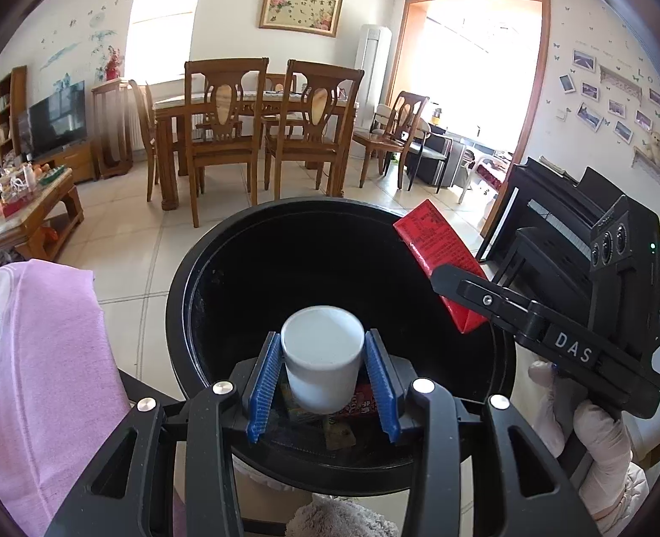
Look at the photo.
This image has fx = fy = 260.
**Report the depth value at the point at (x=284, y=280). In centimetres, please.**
Roughly 30.1 centimetres.

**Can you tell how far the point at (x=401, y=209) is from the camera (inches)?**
The depth is 87.9 inches.

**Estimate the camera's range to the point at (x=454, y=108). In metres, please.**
Roughly 3.251 metres.

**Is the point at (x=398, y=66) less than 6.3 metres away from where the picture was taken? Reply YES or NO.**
YES

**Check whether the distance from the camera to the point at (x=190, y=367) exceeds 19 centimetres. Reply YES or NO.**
NO

